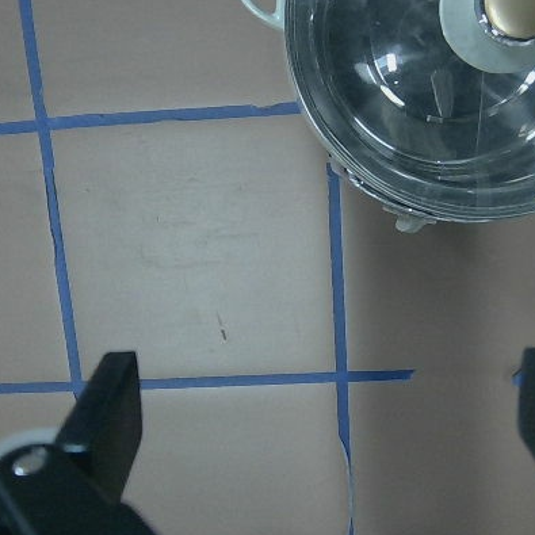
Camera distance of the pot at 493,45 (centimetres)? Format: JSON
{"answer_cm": 31.9}
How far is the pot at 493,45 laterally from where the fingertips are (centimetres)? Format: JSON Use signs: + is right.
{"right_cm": 9.0}
